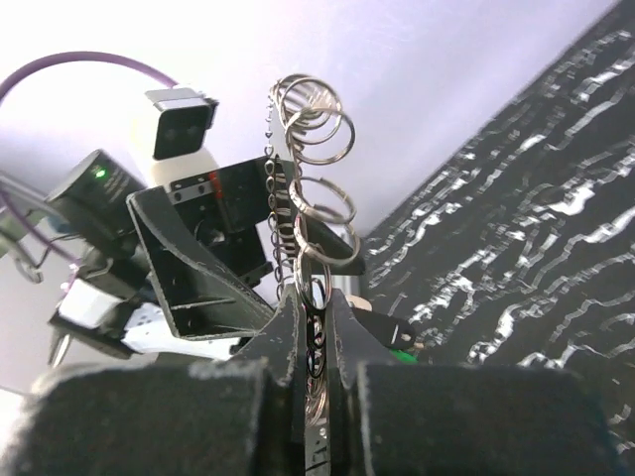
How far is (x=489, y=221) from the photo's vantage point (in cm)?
46.1

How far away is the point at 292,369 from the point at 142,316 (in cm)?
54.2

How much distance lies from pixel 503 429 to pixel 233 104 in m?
0.662

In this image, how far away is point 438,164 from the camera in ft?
2.059

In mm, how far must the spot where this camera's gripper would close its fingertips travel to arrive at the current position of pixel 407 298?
389

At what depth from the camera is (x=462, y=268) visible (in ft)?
1.502

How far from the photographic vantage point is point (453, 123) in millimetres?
628

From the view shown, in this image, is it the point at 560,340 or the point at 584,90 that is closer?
the point at 560,340

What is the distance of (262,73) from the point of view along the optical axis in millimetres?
597

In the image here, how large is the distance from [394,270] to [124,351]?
41.0 centimetres

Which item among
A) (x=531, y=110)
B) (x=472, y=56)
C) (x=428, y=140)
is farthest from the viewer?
(x=428, y=140)

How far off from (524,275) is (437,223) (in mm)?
179

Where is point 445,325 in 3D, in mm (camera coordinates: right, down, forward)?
(139, 93, 434)

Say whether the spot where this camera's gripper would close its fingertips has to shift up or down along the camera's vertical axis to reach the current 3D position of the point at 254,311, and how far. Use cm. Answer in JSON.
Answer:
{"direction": "down", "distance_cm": 2.0}

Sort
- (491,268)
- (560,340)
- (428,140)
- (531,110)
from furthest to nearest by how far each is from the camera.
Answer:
(428,140) → (531,110) → (491,268) → (560,340)

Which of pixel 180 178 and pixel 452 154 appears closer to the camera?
pixel 180 178

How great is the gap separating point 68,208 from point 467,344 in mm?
382

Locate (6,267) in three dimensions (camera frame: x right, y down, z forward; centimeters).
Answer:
(-66.9, 5.3, 81.5)

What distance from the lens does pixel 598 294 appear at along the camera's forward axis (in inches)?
12.34

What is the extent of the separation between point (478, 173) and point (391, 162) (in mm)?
185

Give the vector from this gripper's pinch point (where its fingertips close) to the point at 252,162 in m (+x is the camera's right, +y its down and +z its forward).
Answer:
(-0.053, -0.083, 0.159)

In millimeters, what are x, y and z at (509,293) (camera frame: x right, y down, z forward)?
(188, 51, 386)

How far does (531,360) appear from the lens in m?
0.332

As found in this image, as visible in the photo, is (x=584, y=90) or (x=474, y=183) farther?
(x=474, y=183)

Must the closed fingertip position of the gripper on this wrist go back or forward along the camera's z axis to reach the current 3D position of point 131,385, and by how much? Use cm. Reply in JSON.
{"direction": "back", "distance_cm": 11.7}

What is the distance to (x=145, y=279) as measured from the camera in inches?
14.65

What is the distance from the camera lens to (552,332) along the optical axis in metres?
0.329
